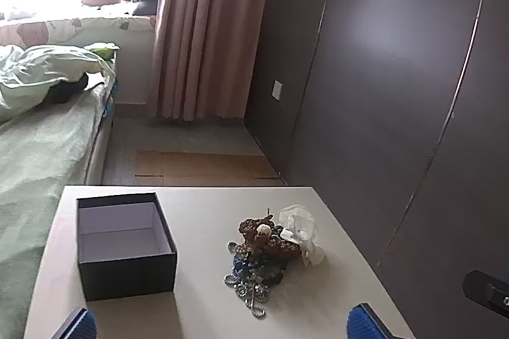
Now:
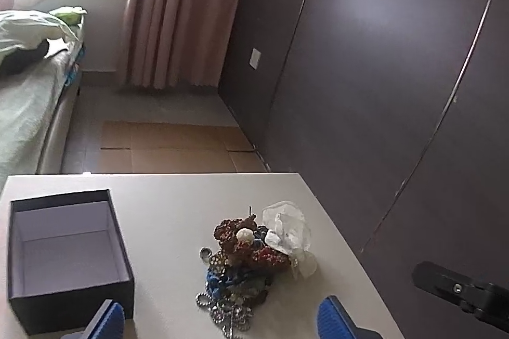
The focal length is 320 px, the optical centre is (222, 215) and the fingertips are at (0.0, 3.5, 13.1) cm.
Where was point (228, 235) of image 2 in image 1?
[249, 228]
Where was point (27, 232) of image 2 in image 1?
[85, 226]
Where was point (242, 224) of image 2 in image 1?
[261, 221]
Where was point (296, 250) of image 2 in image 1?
[305, 242]
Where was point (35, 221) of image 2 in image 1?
[94, 217]
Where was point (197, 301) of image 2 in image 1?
[225, 280]
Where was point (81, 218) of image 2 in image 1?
[132, 215]
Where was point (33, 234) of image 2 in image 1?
[89, 228]
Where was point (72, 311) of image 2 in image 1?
[123, 281]
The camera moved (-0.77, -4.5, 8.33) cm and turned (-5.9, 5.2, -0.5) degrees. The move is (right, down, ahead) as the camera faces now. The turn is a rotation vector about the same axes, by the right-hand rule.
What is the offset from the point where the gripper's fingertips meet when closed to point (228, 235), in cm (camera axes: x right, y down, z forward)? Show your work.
Same point in image 1: (249, 228)
Lens distortion: small
With the camera's turn undone = (249, 228) rotated by (5.9, -5.2, 0.5) degrees = (220, 195)
Disparity in y = 195 - 235 = -40 px
Pixels from centre = 195 - 215 = -20 px
Depth = (focal length * move down - pixels from centre * move ahead) / disparity = (320 * (-4.5) - (-20) * 8.33) / (-40) = (-1440 - (-166.6)) / (-40) = -1273.4 / (-40) = 31.8 cm
Right of the camera = (x - centre x) * depth / focal length = (228 - 222) * 31.8 / 320 = 0.6 cm
Down from the camera = (y - centre y) * depth / focal length = (235 - 215) * 31.8 / 320 = 2.0 cm
Offset = (right, down, depth) - fingertips = (0.6, 2.0, 31.8) - (0.0, 3.5, 13.1) = (0.6, -1.5, 18.7) cm
If I closed now, would that point be between the fingertips? no
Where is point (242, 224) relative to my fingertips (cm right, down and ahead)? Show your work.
Same point in image 1: (261, 221)
Lens distortion: small
With the camera's turn undone = (261, 221) rotated by (5.9, -5.2, 0.5) degrees = (232, 188)
Disparity in y = 188 - 224 = -36 px
Pixels from centre = 188 - 215 = -27 px
Depth = (focal length * move down - pixels from centre * move ahead) / disparity = (320 * (-4.5) - (-27) * 8.33) / (-36) = (-1440 - (-224.91)) / (-36) = -1215.09 / (-36) = 33.8 cm
Right of the camera = (x - centre x) * depth / focal length = (242 - 222) * 33.8 / 320 = 2.1 cm
Down from the camera = (y - centre y) * depth / focal length = (224 - 215) * 33.8 / 320 = 1.0 cm
Offset = (right, down, depth) - fingertips = (2.1, 1.0, 33.8) - (0.0, 3.5, 13.1) = (2.1, -2.5, 20.7) cm
If I closed now, would that point be between the fingertips? no
